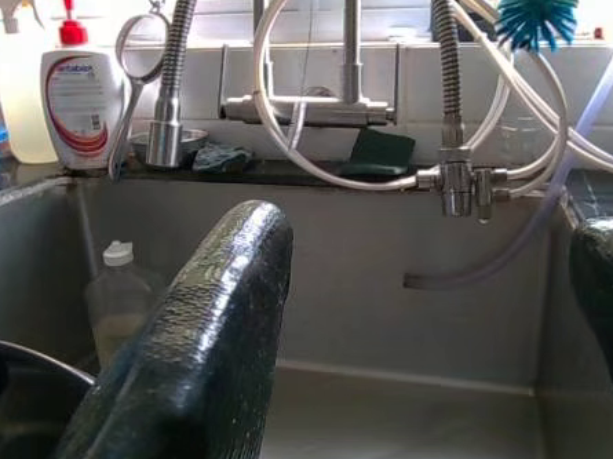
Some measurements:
Operator: How far away does pixel (221,160) sit from the point where this was shot in mm? No need to be exact.
Robot: It's roughly 597 mm from the lens.
Operator: Tell me how much more distant pixel (342,233) is than pixel (172,150). Give it in mm. No need to be exact.
Robot: Pixel (342,233) sits 161 mm further back.
Operator: For my depth test, please say which of pixel (590,235) and pixel (324,368) is the farther object.
Robot: I'd go with pixel (324,368).
Operator: Looking at this photo, what's the depth of pixel (394,101) in mm? No need to be exact.
Robot: That's 545 mm.
Operator: Can you tell how far pixel (66,47) is from the camera in mm? No need to be exact.
Robot: Somewhere near 620 mm.
Operator: What distance separates pixel (394,101) from pixel (172,150) in mm? No need to be exact.
Robot: Looks like 235 mm.
Operator: Estimate how far pixel (342,233) lies from pixel (221,160) in the physical scene. Give it in mm. No need to be exact.
Robot: About 151 mm, straight-line.
